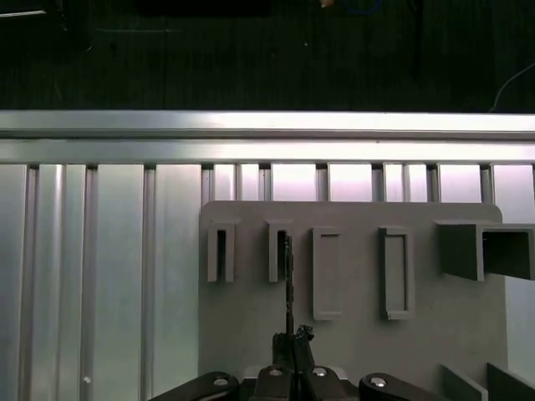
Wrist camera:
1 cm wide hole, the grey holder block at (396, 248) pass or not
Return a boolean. false
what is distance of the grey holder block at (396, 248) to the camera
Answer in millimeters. Roughly 213 mm.
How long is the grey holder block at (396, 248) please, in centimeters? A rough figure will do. I'd put the grey holder block at (396, 248) at 6 cm.
